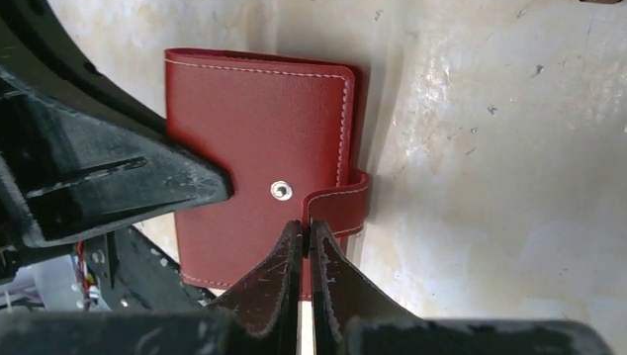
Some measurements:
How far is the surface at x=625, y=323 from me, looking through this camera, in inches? About 4.6 in.
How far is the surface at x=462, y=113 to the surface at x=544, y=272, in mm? About 56 mm.
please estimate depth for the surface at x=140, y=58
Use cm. About 30.2 cm.
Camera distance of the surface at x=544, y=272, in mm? About 131 mm.
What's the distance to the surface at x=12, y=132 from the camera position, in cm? About 16.7 cm.
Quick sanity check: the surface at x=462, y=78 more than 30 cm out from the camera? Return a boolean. False
